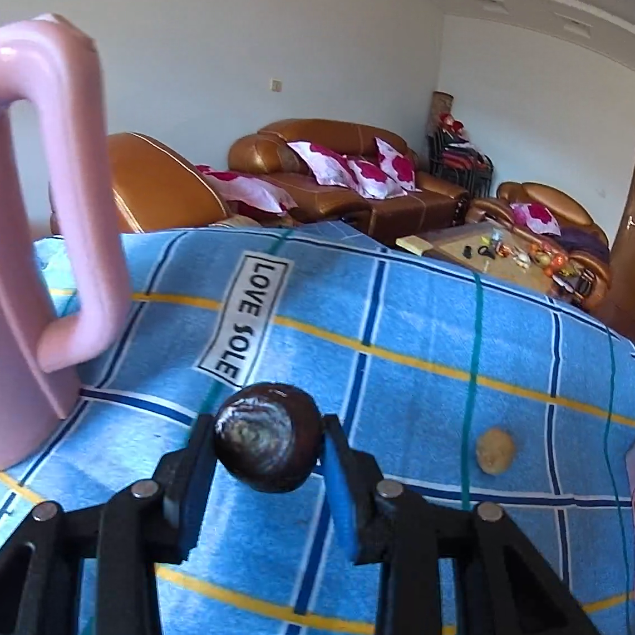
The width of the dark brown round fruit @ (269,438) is 1.4 inches.
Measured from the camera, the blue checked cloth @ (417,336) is 8.2 inches away.
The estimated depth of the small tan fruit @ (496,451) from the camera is 6.0 inches.
